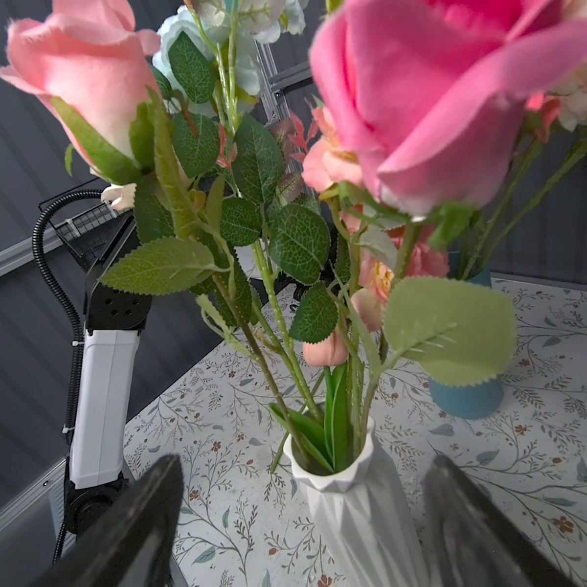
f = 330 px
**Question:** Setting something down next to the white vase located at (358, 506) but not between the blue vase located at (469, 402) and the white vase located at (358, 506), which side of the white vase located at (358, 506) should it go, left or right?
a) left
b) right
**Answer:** a

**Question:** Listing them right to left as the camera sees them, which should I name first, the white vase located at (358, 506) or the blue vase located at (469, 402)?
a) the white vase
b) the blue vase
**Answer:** b

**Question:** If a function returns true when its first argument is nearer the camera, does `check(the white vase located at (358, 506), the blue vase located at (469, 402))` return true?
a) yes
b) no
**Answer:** a

